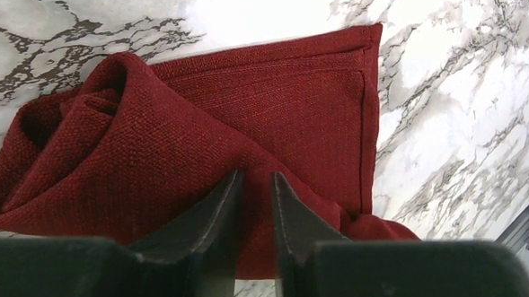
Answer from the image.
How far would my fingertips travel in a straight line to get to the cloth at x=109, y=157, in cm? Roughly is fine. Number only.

6

